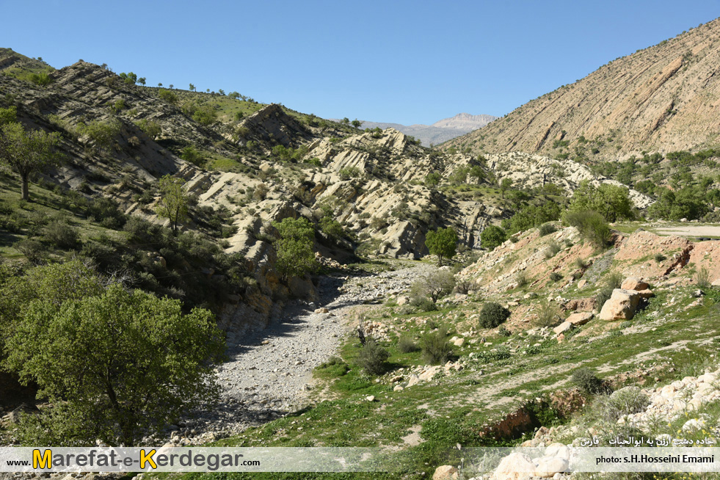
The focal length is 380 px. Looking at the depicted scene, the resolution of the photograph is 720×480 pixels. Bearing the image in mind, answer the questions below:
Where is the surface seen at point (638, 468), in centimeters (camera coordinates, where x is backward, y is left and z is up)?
(-650, -474, -389)

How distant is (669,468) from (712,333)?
991 centimetres

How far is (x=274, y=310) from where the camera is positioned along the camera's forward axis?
36.8 metres

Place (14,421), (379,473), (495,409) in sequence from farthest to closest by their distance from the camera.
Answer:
(14,421)
(495,409)
(379,473)

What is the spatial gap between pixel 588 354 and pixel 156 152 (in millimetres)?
72780

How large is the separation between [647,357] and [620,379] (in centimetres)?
154

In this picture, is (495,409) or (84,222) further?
(84,222)

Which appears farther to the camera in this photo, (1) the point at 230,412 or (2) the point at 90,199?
(2) the point at 90,199

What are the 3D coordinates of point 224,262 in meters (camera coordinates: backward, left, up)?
(-36.16, 12.78, -2.12)

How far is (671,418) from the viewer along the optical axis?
8.15 meters

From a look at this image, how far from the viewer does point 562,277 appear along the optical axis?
25359 millimetres

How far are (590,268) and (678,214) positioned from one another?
44.1 meters

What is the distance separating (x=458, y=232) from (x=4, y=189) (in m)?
68.4

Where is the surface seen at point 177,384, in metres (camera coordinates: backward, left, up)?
(-13.42, 6.39, -5.07)

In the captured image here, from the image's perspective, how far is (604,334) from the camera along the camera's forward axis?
16734mm

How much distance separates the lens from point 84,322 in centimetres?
1199

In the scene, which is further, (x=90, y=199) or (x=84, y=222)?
(x=90, y=199)

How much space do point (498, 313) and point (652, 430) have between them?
15508 millimetres

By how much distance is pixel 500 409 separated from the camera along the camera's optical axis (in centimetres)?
1208

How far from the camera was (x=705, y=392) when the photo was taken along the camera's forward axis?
8695 mm

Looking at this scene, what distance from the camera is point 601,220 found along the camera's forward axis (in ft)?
84.8

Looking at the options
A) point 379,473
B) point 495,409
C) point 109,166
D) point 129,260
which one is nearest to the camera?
point 379,473

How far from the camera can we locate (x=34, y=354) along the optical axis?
11.9 meters
